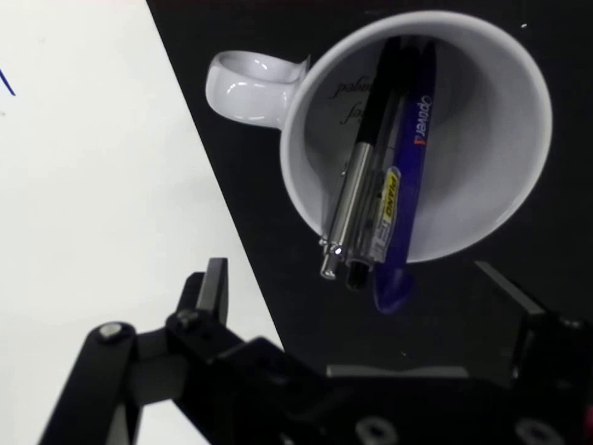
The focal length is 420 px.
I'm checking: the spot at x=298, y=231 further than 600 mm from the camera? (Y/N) N.
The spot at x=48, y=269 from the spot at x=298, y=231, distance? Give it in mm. 192 mm.
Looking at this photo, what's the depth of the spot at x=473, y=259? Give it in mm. 281 mm.
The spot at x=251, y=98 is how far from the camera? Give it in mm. 161 mm.
